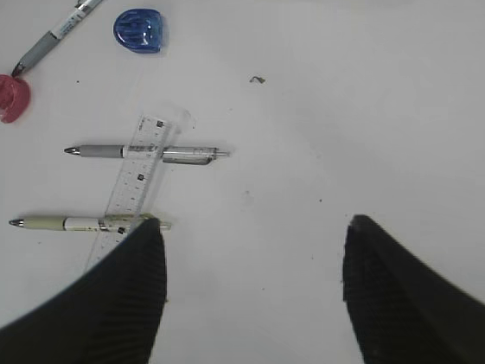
1. In a left-to-right mirrored copy of this picture, which half holds the blue pencil sharpener at (138, 31): right or left?
a. right
b. left
a. right
2. Were the photo printed and hung upside down on a wall, which of the ruler at (143, 174) or the blue pencil sharpener at (138, 31) would be seen nearer the ceiling?
a. the ruler
b. the blue pencil sharpener
a. the ruler
3. With y measured downward from the top of the image, whose center has the lower y number, the ruler at (143, 174) or the blue pencil sharpener at (138, 31)?
a. the ruler
b. the blue pencil sharpener
b. the blue pencil sharpener
